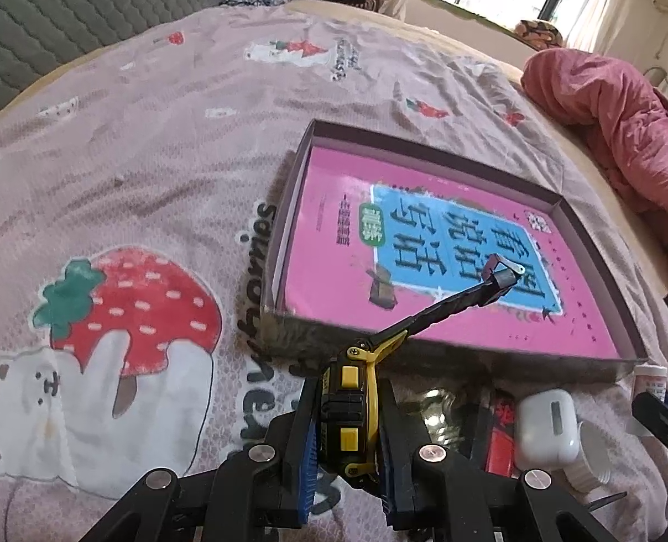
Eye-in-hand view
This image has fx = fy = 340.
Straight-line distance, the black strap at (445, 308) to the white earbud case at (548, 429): 11.8 centimeters.
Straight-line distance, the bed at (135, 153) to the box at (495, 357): 31.4 centimeters.
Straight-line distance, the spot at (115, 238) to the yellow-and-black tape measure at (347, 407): 19.5 centimeters.
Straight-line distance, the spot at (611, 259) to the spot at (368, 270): 37.6 centimeters.
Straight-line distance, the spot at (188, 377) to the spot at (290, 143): 24.2 centimeters.
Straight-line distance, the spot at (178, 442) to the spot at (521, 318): 23.4 centimeters.
